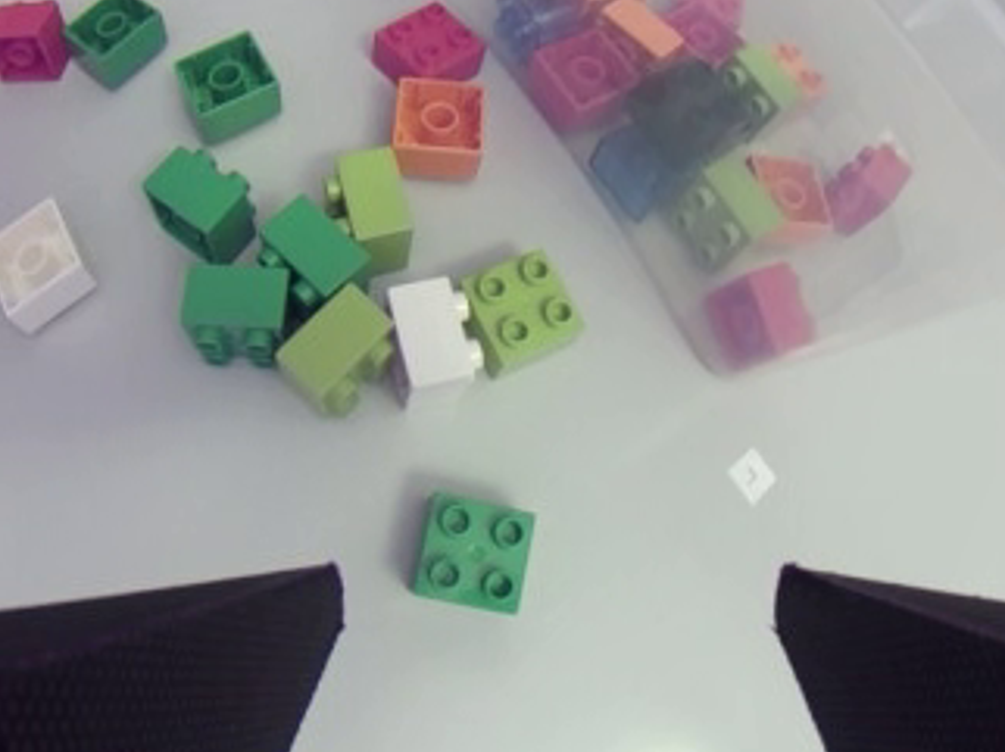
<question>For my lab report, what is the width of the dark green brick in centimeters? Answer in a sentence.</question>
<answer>To grasp the dark green brick, the gripper must open about 3.1 cm.</answer>
